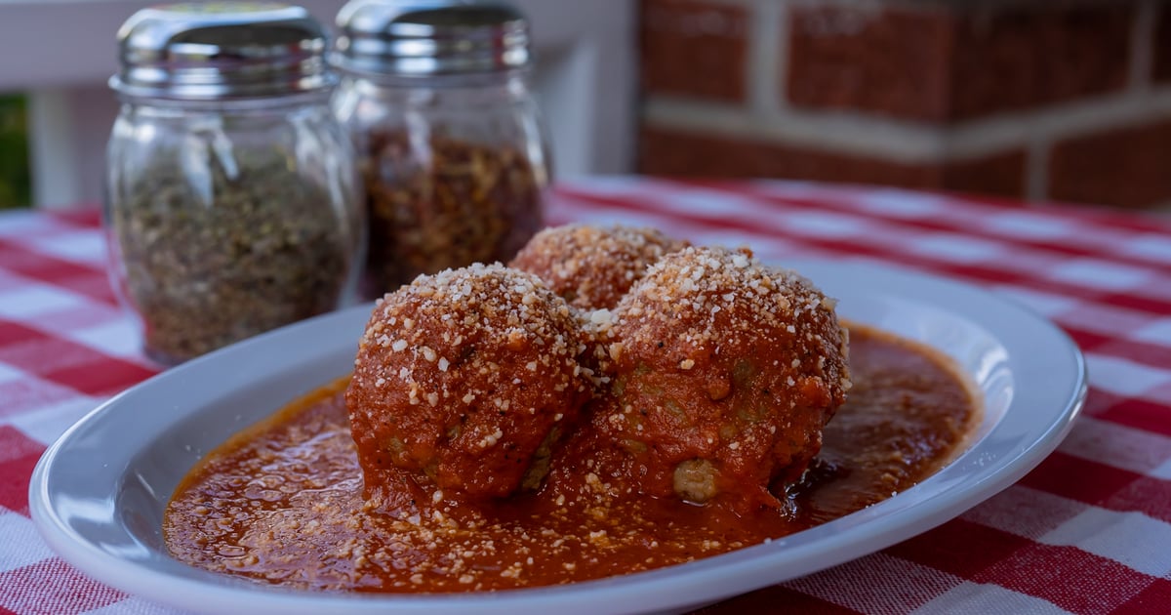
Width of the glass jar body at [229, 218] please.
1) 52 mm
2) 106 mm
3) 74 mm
3

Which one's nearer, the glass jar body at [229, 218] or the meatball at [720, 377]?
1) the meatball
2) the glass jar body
1

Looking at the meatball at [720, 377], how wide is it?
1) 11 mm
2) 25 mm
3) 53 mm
3

